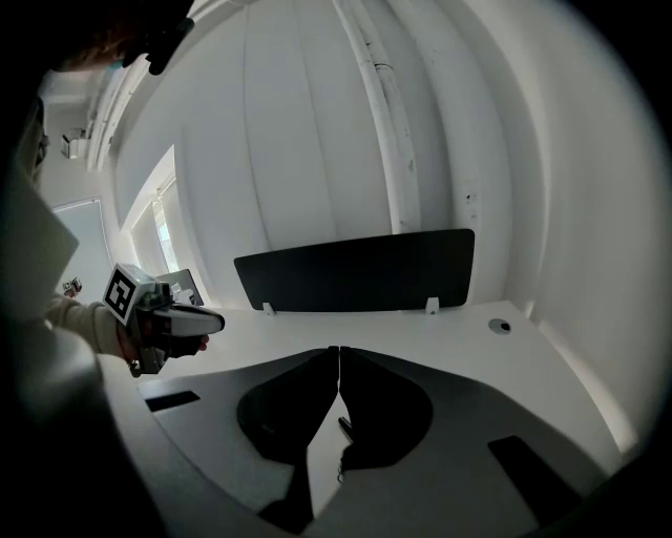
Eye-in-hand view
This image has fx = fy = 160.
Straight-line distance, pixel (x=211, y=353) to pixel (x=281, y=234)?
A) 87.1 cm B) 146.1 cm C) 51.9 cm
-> C) 51.9 cm
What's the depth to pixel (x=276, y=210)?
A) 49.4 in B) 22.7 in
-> B) 22.7 in
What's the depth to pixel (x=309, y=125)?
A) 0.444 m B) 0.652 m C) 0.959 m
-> A) 0.444 m
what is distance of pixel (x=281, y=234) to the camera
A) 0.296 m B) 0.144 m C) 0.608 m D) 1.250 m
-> C) 0.608 m
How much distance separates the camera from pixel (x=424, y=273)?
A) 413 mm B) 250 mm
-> A) 413 mm
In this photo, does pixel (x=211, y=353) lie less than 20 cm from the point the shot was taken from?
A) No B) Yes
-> A) No
